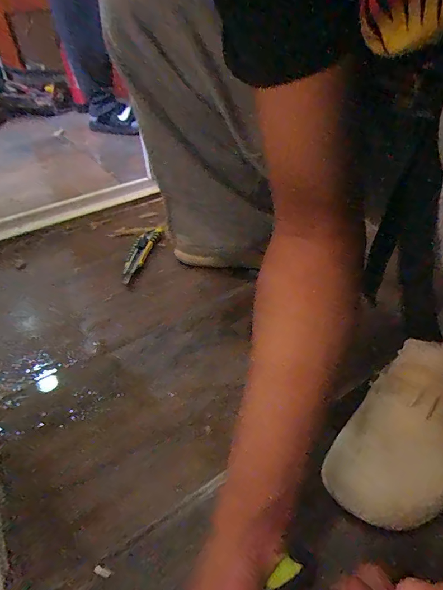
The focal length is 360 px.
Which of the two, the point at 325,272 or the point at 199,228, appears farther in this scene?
the point at 199,228

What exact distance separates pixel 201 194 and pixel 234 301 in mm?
187

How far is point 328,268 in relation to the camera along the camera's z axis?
27.6cm

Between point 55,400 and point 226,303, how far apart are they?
267 mm

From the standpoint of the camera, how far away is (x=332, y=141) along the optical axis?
0.248m

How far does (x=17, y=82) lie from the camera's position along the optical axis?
6.693ft

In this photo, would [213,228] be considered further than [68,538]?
Yes

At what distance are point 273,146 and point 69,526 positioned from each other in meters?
0.373

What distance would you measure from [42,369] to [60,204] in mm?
417

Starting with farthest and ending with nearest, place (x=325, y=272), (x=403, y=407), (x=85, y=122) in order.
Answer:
(x=85, y=122), (x=403, y=407), (x=325, y=272)

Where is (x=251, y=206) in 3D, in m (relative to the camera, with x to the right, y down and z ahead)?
(0.038, -0.113, 0.452)

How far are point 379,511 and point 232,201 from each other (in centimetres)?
34.9

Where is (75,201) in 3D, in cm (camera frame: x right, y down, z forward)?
(-31.5, -20.1, 76.6)

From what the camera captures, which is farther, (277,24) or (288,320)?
(288,320)

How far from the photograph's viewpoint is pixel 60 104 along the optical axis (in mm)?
1800

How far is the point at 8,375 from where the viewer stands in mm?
464

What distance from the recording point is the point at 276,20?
21.6 cm

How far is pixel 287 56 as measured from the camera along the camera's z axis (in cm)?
22.6

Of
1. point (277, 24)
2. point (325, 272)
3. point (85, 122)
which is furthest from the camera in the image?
point (85, 122)

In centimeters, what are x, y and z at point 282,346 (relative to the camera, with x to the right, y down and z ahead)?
(4.7, 4.0, 27.9)

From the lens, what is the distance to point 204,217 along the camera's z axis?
0.456 m

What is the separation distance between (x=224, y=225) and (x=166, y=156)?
12.6 centimetres

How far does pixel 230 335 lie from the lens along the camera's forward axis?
0.502m
